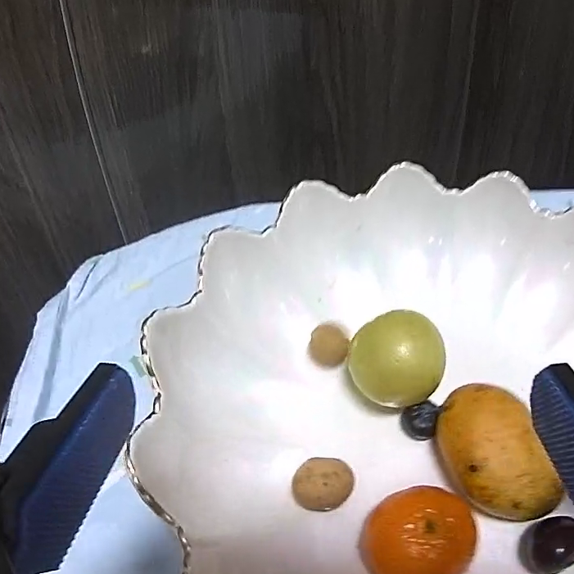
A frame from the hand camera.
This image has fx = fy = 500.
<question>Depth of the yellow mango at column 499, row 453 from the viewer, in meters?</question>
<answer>~0.191 meters</answer>
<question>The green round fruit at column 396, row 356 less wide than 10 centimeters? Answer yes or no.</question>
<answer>Yes</answer>
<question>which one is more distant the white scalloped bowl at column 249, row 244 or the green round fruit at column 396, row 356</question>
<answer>The white scalloped bowl</answer>
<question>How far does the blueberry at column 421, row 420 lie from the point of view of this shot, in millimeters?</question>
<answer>~229 millimeters</answer>
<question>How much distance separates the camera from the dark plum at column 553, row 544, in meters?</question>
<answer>~0.165 meters</answer>
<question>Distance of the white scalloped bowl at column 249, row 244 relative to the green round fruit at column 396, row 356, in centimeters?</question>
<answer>~9.6 centimeters</answer>
